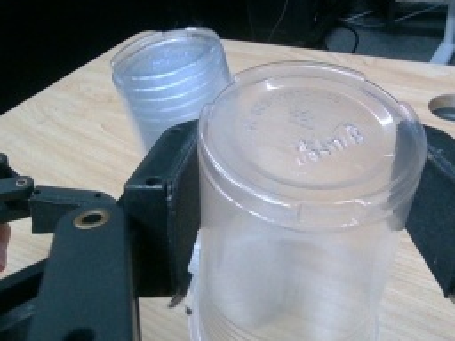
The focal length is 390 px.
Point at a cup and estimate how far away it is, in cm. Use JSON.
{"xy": [169, 68], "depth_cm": 15.6}
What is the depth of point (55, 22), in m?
1.082
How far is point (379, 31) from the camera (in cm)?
190.7
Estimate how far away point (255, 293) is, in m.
0.085
